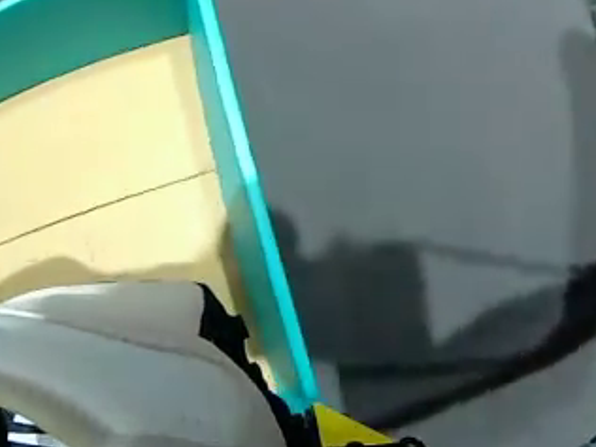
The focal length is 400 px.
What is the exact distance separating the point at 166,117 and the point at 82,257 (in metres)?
0.148

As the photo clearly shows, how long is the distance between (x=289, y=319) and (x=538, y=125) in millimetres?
406

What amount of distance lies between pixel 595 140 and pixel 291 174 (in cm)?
43.5

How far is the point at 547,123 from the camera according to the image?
424 millimetres

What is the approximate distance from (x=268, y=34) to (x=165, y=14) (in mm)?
109

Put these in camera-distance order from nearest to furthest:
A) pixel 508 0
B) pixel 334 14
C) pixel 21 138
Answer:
pixel 21 138, pixel 334 14, pixel 508 0

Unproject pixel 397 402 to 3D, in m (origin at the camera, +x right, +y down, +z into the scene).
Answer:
(0.103, 0.182, 0.372)

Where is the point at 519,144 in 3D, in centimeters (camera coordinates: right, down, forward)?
(26.0, -9.9, 41.4)

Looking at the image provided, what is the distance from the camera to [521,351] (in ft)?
1.318

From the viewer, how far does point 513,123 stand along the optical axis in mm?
414

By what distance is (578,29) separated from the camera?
45.2 cm

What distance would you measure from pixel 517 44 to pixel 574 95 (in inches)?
4.39

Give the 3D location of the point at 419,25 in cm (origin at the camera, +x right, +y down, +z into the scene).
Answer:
(13.7, -22.8, 40.0)

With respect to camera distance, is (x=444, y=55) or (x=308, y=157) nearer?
(x=308, y=157)

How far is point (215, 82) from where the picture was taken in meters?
0.228

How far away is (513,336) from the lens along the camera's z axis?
0.400 metres

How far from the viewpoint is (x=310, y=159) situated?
370mm

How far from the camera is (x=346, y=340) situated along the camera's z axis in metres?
0.366

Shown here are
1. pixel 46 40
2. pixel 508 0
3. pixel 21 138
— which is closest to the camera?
pixel 46 40

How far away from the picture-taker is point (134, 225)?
0.334m

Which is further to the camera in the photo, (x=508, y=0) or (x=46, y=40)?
(x=508, y=0)

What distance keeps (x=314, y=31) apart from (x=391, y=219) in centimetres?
20.8
